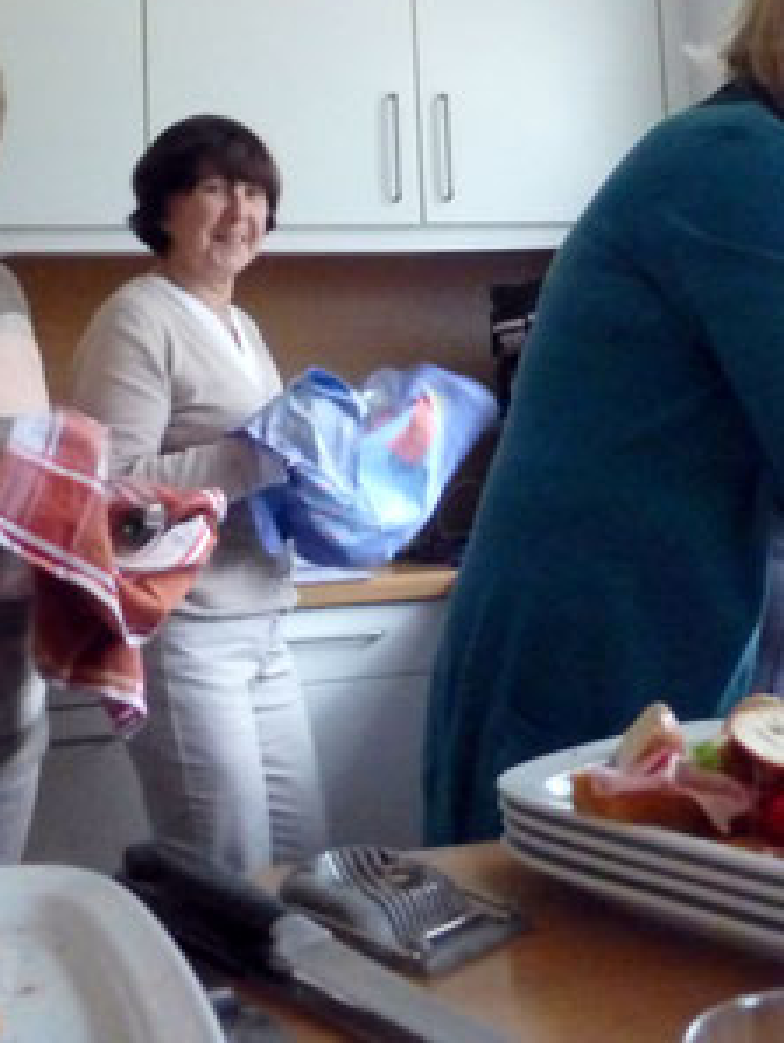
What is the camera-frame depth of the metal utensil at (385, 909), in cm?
61.1
